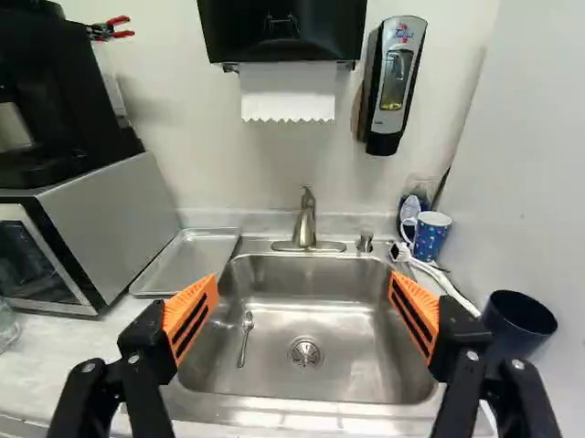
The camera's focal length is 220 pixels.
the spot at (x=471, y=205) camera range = 548 millimetres
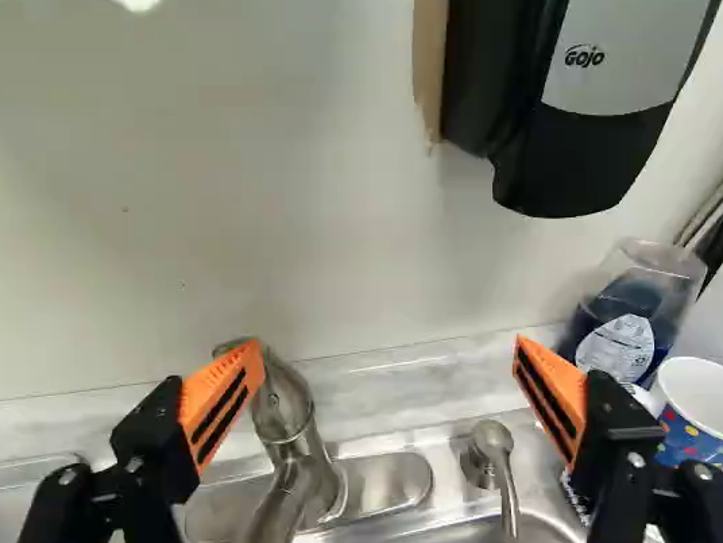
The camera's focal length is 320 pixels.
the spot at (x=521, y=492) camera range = 338 millimetres
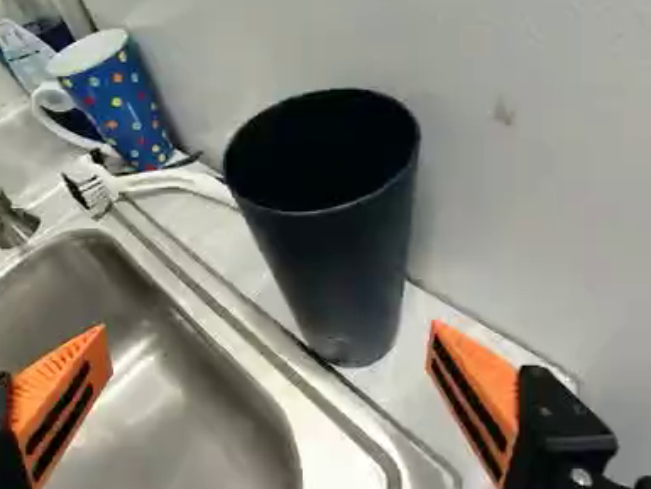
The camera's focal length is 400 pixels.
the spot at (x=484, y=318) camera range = 297 millimetres
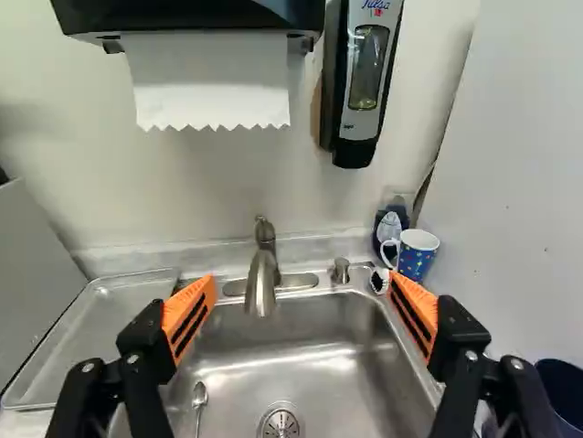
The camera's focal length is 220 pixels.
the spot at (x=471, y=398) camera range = 80 millimetres
